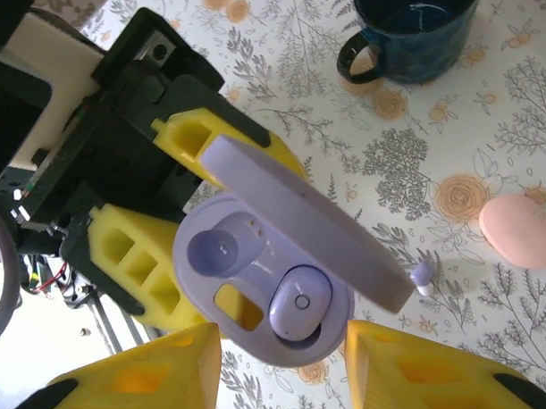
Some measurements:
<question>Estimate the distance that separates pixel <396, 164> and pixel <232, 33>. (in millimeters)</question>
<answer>244 millimeters</answer>
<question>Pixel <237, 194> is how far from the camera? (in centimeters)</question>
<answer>6.9 centimeters</answer>
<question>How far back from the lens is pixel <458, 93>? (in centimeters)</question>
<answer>30.3 centimeters</answer>
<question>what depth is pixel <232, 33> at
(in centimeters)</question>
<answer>40.4 centimeters</answer>
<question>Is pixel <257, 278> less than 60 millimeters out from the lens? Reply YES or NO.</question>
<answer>NO</answer>
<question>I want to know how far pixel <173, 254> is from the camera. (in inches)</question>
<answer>4.2 inches</answer>
